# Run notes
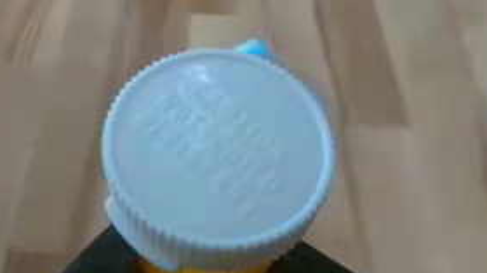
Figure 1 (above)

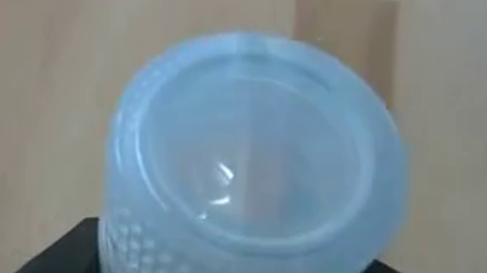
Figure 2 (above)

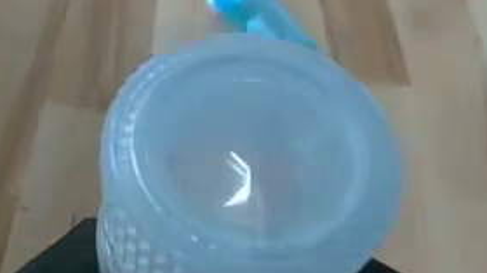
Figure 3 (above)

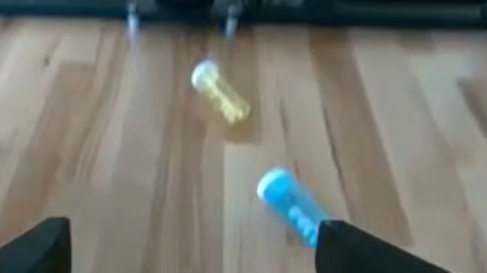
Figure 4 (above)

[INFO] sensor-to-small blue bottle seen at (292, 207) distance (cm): 41.4
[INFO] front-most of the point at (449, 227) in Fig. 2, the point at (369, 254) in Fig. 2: point at (369, 254) in Fig. 2
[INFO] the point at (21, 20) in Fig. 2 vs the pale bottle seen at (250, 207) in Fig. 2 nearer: pale bottle seen at (250, 207) in Fig. 2
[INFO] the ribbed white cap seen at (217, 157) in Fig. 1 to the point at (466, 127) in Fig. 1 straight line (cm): 32.1
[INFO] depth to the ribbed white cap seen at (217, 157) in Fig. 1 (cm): 6.5
